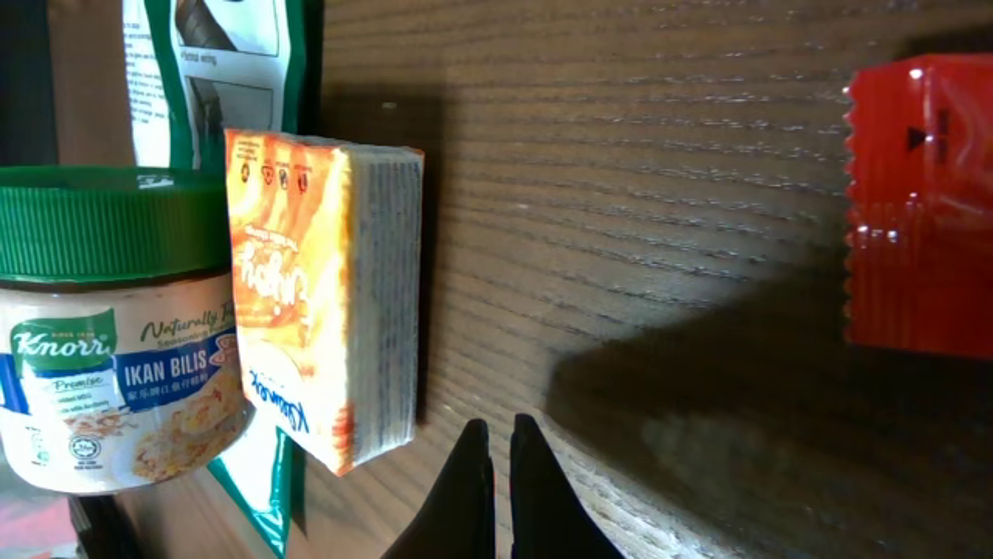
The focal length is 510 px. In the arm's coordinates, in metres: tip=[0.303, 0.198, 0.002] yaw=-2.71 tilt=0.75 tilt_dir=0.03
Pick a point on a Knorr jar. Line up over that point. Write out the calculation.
Knorr jar: at (121, 401)
Where the gripper would land: (540, 432)
Error right in the picture ≈ -0.094 m
Error up in the picture ≈ -0.003 m
Picture right, in the arm's axes = (cos(yaw), sin(yaw)) = (cos(-2.71), sin(-2.71)) = (-0.908, -0.418)
Picture up, in the arm's axes = (-sin(yaw), cos(yaw)) = (0.418, -0.908)
Move = error right × picture right + error up × picture up = -0.094 × (-0.908, -0.418) + (-0.003) × (0.418, -0.908) = (0.084, 0.042) m
Target = tip + move = (0.303, 0.198) + (0.084, 0.042) = (0.387, 0.240) m
Length of the move = √(0.084² + 0.042²) = 0.094 m
Lined up before the move (within 0.02 m)? 0.094 ≥ 0.02, so no
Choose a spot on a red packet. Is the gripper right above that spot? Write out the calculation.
Red packet: at (919, 309)
Where the gripper would land: (540, 432)
Error right in the picture ≈ 0.058 m
Error up in the picture ≈ 0.036 m
Picture right, in the arm's axes = (cos(yaw), sin(yaw)) = (cos(-2.71), sin(-2.71)) = (-0.908, -0.418)
Picture up, in the arm's axes = (-sin(yaw), cos(yaw)) = (0.418, -0.908)
Move = error right × picture right + error up × picture up = 0.058 × (-0.908, -0.418) + 0.036 × (0.418, -0.908) = (-0.038, -0.057) m
Target = tip + move = (0.303, 0.198) + (-0.038, -0.057) = (0.265, 0.141) m
Length of the move = √((-0.038)² + (-0.057)²) = 0.069 m
Lined up (within 0.02 m)? 0.069 ≥ 0.02, so no
